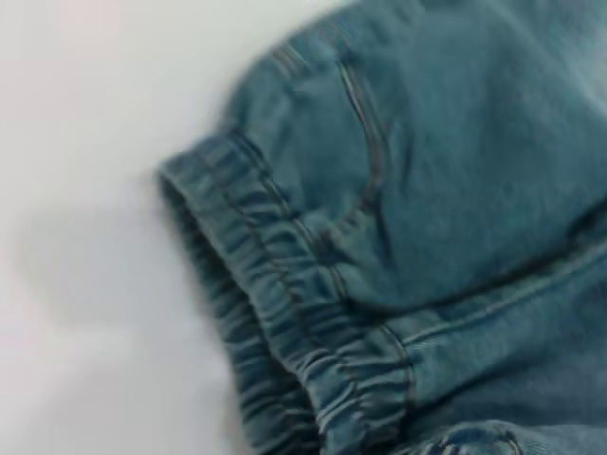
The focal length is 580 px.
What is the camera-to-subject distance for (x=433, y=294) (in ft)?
0.90

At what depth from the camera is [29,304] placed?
0.810 ft

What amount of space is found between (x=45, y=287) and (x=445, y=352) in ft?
0.58

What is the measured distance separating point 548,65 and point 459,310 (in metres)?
0.14

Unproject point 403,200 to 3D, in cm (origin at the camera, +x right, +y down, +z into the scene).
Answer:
(5.3, -1.5, 29.0)

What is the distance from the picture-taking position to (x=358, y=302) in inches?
10.21

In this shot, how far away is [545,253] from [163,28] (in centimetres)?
22.5

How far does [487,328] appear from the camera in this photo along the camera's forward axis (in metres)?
0.26

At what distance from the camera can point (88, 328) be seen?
248 millimetres

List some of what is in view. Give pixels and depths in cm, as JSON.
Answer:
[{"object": "waist", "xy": [303, 332], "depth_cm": 25.2}]

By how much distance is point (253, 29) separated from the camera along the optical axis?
313 millimetres

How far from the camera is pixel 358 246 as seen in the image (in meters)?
0.28

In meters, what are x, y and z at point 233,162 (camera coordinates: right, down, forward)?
(-0.030, -0.032, 0.274)

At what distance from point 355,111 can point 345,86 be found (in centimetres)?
1.4

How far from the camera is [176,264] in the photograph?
0.27m
